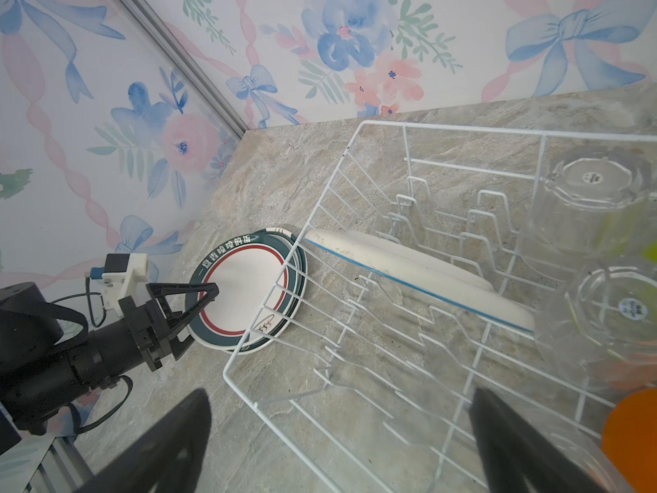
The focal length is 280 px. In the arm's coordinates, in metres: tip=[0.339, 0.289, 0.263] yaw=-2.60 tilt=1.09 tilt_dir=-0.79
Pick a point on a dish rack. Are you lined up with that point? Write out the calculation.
Dish rack: pixel (387, 355)
Spot straight below the gripper: (435, 424)
Gap right in the picture ~ -0.043 m
Gap up in the picture ~ 0.069 m
Picture right, in the arm's axes = (cos(yaw), sin(yaw)) = (cos(-2.60), sin(-2.60)) = (-0.857, -0.516)
Picture up, in the arm's axes = (-sin(yaw), cos(yaw)) = (0.516, -0.857)
Move = gap right * picture right + gap up * picture up = -0.043 * (-0.857, -0.516) + 0.069 * (0.516, -0.857) = (0.072, -0.037) m
New position = tip + move = (0.339, 0.289) + (0.072, -0.037) = (0.411, 0.252) m
Distance to move = sqrt(0.072**2 + (-0.037)**2) = 0.081 m
Lined up (within 0.02 m)? 0.081 >= 0.02, so no
